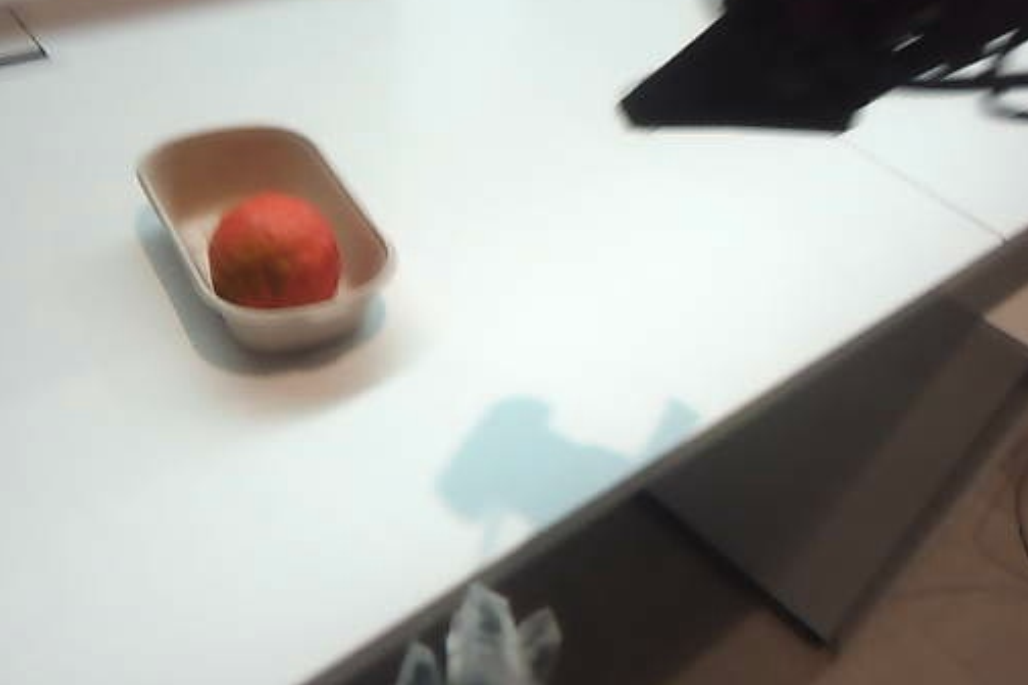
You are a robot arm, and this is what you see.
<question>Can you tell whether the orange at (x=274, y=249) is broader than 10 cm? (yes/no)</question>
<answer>no</answer>
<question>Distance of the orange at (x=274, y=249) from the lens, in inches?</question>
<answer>19.7 in</answer>
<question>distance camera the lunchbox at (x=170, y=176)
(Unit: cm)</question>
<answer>58.6 cm</answer>
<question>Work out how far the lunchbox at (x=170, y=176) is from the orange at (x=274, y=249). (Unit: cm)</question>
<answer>13.5 cm</answer>
